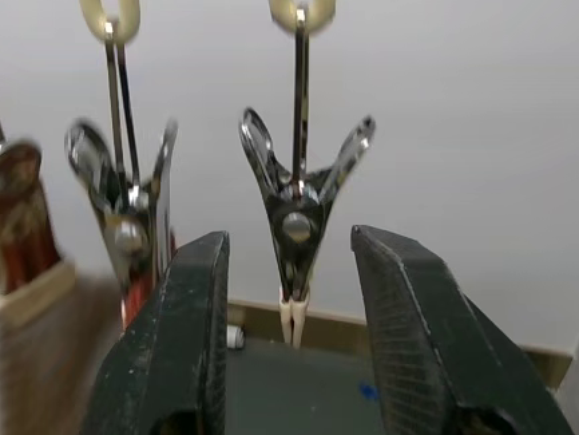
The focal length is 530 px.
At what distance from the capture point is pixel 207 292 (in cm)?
7.7

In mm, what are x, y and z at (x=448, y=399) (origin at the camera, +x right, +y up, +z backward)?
(19, -21, -64)

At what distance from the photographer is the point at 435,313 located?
0.241ft

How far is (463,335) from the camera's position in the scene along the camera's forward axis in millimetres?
71

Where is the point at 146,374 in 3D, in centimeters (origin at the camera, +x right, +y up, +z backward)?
(-1.8, -1.9, -6.4)

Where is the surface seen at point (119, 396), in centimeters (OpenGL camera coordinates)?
(-2.0, -2.1, -6.2)

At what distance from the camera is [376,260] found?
0.09 metres

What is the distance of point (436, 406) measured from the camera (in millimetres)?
66

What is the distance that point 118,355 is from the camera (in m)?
0.07

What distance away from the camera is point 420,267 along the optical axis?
0.270 ft

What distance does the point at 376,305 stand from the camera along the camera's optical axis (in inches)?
3.70

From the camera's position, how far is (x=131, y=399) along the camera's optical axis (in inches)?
2.43
